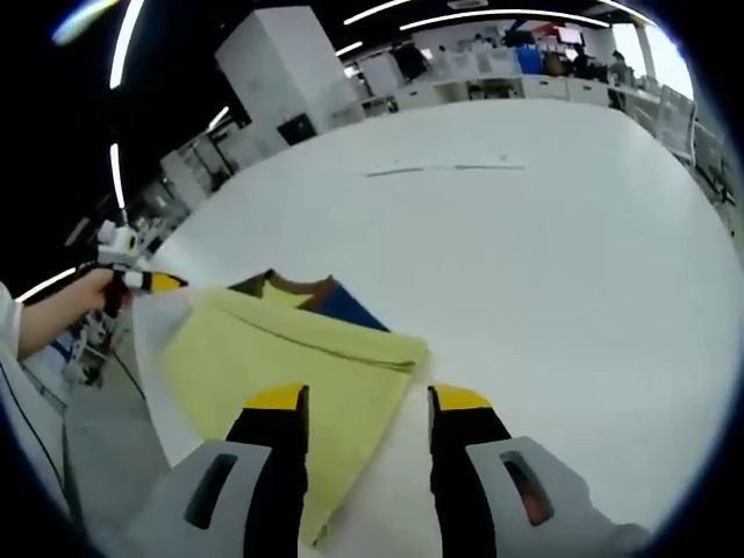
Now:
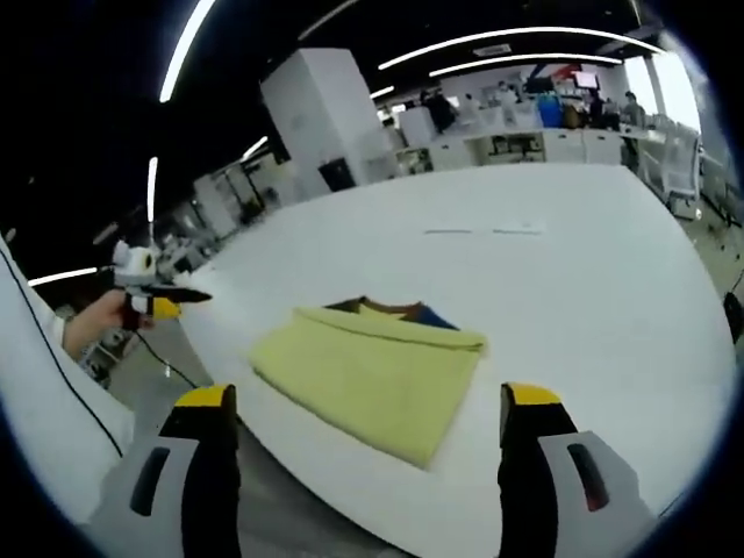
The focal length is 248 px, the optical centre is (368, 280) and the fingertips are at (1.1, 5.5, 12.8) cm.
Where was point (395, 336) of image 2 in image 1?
[289, 334]
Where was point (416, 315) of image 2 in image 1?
[323, 297]
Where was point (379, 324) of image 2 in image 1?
[275, 314]
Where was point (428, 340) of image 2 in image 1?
[322, 344]
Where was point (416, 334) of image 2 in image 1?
[311, 333]
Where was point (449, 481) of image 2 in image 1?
out of view
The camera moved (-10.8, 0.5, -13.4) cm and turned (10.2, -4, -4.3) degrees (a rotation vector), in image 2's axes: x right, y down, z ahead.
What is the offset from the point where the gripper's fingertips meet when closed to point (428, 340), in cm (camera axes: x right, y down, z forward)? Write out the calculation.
Match in image 1: (322, 344)
Lens distortion: small
Corrected for the turn = (322, 344) rotated by (-10.2, 4, 4.3) degrees = (331, 390)
Parallax in x = 331 − 428 = -97 px
Pixels from centre = 331 − 368 = -37 px
Depth = (focal length × move right − pixels from centre × move ahead) ÷ parallax = (248 × (-10.8) − (-37) × (-13.4)) ÷ (-97) = (-2678.4 − 495.8) ÷ (-97) = -3174.2 ÷ (-97) = 32.7 cm
Right of the camera ≈ 8.3 cm
Down from the camera ≈ 8.3 cm
From the fingertips = (right, down, depth) − fingertips = (8.3, 8.3, 32.7) − (1.1, 5.5, 12.8) = (7.2, 2.8, 19.9) cm
If I closed now, would that point be between the fingertips? no
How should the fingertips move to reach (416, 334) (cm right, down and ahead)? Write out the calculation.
Match in image 1: (311, 333)
Lens distortion: small
Corrected for the turn = (311, 333) rotated by (-10.2, 4, 4.3) degrees = (321, 376)
Parallax in x = 321 − 416 = -95 px
Pixels from centre = 321 − 368 = -47 px
Depth = (focal length × move right − pixels from centre × move ahead) ÷ parallax = (248 × (-10.8) − (-47) × (-13.4)) ÷ (-95) = (-2678.4 − 629.8) ÷ (-95) = -3308.2 ÷ (-95) = 34.8 cm
Right of the camera ≈ 7.0 cm
Down from the camera ≈ 7.8 cm
From the fingertips = (right, down, depth) − fingertips = (7.0, 7.8, 34.8) − (1.1, 5.5, 12.8) = (5.9, 2.3, 22.0) cm
If I closed now, would that point be between the fingertips? no
